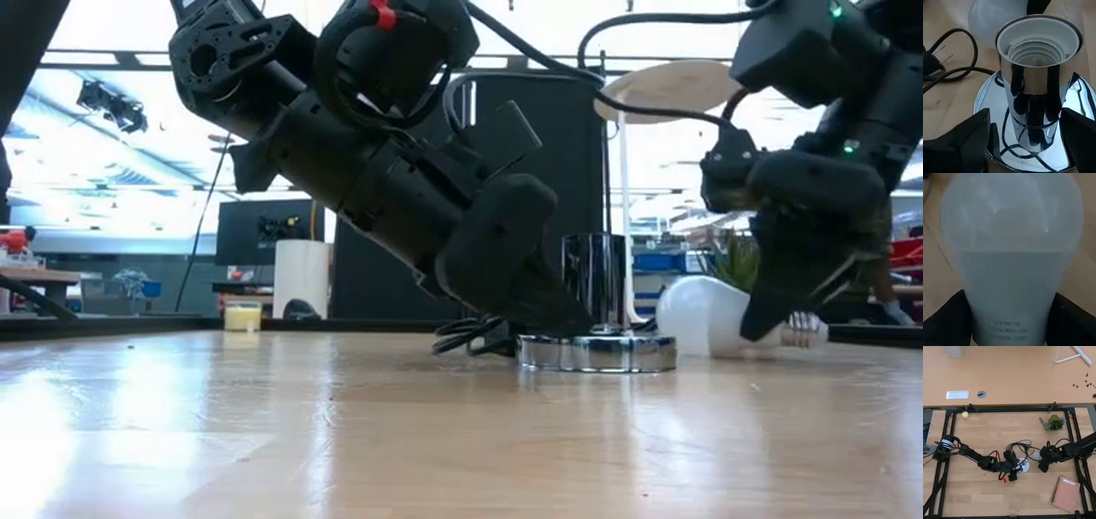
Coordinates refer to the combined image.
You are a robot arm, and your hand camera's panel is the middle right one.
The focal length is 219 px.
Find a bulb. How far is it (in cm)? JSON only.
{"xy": [1011, 259], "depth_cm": 7.2}
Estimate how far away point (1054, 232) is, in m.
0.071
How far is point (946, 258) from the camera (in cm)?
13.5
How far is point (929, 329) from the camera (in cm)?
6.6
